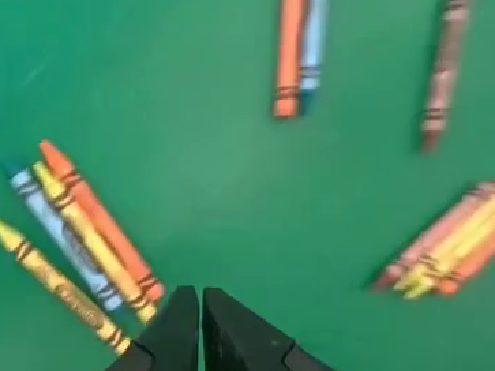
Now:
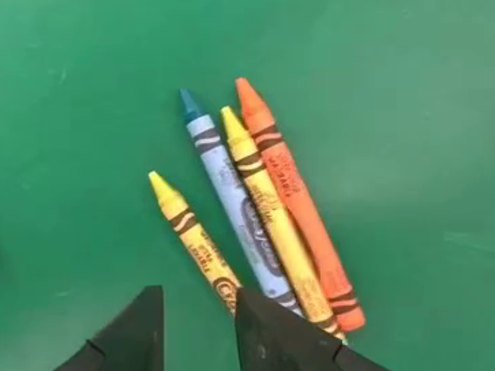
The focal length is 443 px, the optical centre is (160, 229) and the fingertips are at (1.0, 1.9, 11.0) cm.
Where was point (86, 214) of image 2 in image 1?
out of view
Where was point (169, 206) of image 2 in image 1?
[10, 241]
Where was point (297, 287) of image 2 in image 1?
[113, 278]
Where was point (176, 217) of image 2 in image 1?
[17, 248]
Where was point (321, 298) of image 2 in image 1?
[131, 282]
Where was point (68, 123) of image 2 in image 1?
out of view
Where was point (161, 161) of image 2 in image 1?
out of view
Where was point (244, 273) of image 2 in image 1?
[76, 277]
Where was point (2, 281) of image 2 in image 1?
out of view
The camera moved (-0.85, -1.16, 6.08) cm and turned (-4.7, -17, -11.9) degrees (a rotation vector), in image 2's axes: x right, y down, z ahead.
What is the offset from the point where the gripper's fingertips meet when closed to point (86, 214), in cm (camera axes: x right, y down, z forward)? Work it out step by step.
Match in image 1: out of view, so can't triangulate
Depth ≈ 16.5 cm
Right of the camera = (x - centre x) · depth / focal length = (86 - 160) · 16.5 / 443 = -2.8 cm
Down from the camera = (y - centre y) · depth / focal length = (214 - 229) · 16.5 / 443 = -0.6 cm
Offset = (right, down, depth) - fingertips = (-2.8, -0.6, 16.5) - (1.0, 1.9, 11.0) = (-3.8, -2.5, 5.5) cm
Would the fingertips close on that exact spot? no
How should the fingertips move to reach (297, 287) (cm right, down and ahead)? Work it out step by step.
Match in image 1: (113, 278)
Lens distortion: small
Corrected for the turn = (113, 278) rotated by (4.7, 17, 11.9) degrees = (239, 245)
Shift in x = 239 - 297 = -58 px
Pixels from centre = 239 - 160 = 79 px
Depth = (focal length · move right - pixels from centre · move ahead) / shift = (443 · (-0.85) - 79 · 6.08) / (-58) = (-376.55 - 480.32) / (-58) = -856.87 / (-58) = 14.8 cm
Right of the camera = (x - centre x) · depth / focal length = (297 - 160) · 14.8 / 443 = 4.6 cm
Down from the camera = (y - centre y) · depth / focal length = (287 - 229) · 14.8 / 443 = 1.9 cm
Offset = (right, down, depth) - fingertips = (4.6, 1.9, 14.8) - (1.0, 1.9, 11.0) = (3.6, 0.0, 3.8) cm
Would the fingertips close on that exact spot? no
